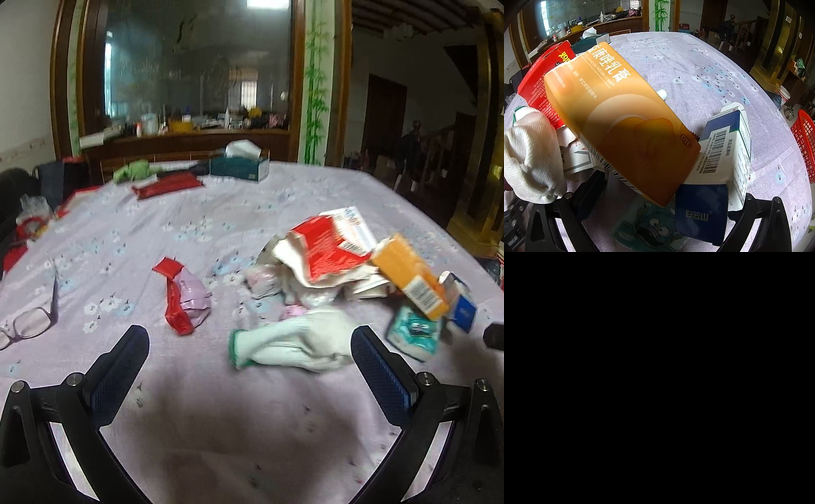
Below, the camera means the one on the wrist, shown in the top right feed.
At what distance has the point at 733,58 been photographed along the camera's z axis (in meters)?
2.08

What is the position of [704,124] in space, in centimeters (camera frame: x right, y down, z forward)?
(5.5, -0.2, 14.5)

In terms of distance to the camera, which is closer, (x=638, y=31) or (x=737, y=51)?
(x=638, y=31)

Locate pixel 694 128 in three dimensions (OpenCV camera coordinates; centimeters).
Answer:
(4.1, 0.3, 14.2)

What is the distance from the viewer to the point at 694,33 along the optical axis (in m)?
3.22

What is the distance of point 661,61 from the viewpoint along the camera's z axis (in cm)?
25.6

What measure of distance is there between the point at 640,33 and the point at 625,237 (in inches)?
28.17

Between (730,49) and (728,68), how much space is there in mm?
3131

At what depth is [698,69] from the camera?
237mm

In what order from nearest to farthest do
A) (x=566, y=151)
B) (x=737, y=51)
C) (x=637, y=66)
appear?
1. (x=566, y=151)
2. (x=637, y=66)
3. (x=737, y=51)

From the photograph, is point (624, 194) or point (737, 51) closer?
point (624, 194)

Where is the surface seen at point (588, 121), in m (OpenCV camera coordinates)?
(-0.034, -0.002, 0.051)

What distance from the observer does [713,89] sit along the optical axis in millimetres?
192

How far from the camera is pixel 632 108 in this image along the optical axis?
0.06 meters

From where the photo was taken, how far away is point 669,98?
174 mm

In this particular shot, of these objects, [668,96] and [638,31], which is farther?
[638,31]

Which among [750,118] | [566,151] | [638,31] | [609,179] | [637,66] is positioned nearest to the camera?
[566,151]

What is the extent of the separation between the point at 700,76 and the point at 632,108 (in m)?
0.20

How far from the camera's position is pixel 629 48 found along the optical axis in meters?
0.32

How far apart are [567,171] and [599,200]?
0.132 ft

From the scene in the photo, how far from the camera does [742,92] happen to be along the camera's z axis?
195mm

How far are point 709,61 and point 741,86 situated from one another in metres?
0.11

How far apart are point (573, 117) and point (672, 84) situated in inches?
6.82
